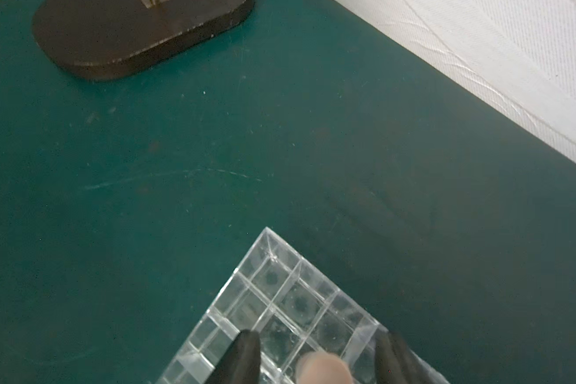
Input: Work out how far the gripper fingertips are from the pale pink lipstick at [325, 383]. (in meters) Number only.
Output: 0.014
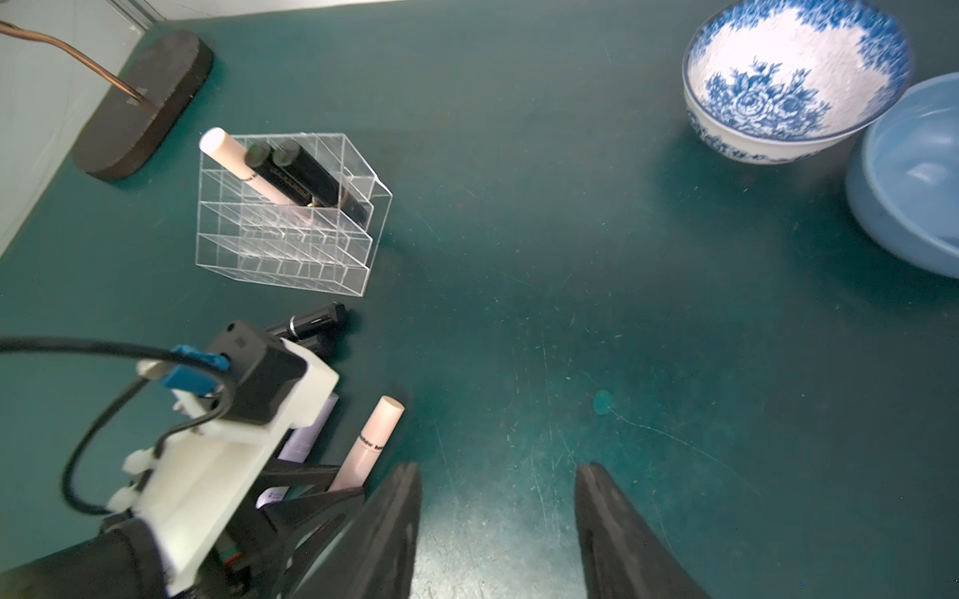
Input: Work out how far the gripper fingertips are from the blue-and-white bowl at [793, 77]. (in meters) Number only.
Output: 0.329
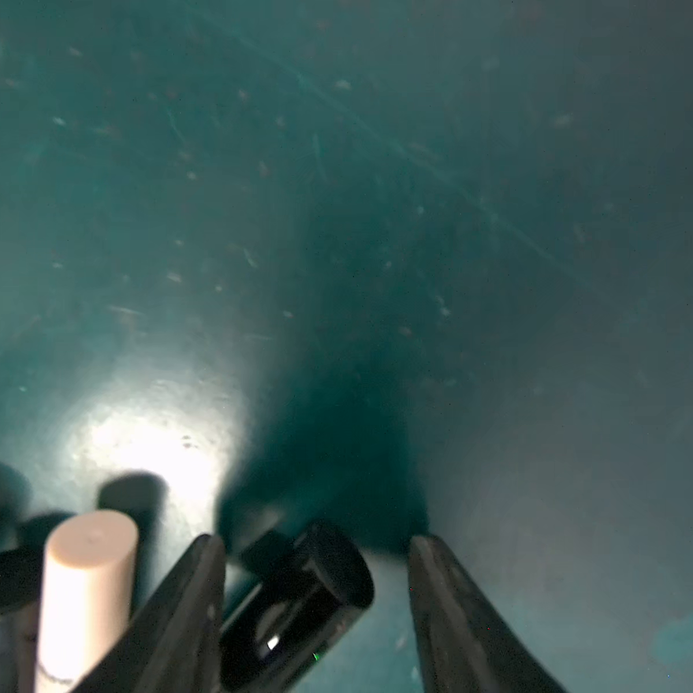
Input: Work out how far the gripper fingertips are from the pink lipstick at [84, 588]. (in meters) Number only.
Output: 0.051
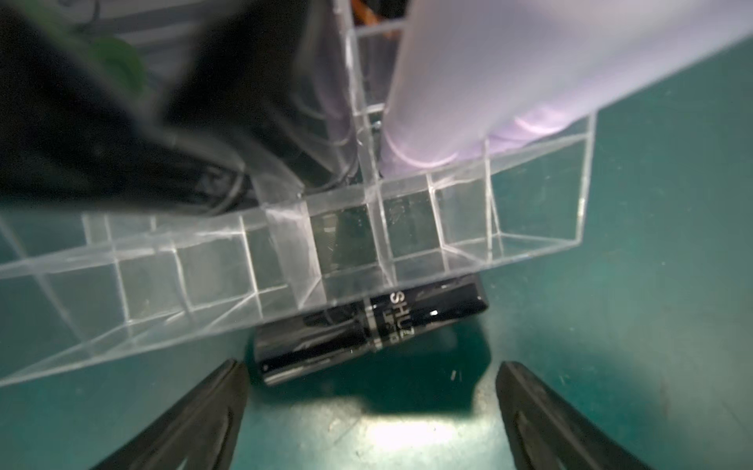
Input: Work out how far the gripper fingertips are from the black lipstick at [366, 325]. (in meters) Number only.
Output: 0.024
